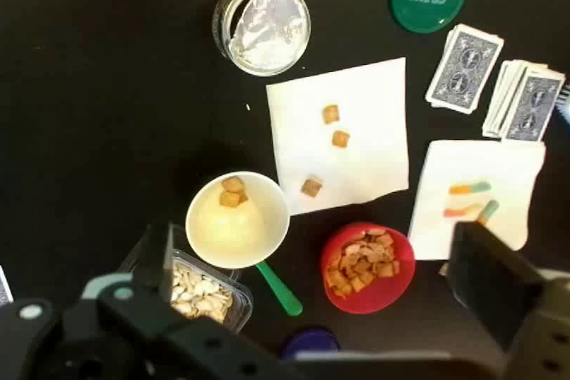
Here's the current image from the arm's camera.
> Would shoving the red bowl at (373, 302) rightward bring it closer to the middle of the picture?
no
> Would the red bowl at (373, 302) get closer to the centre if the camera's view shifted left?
no
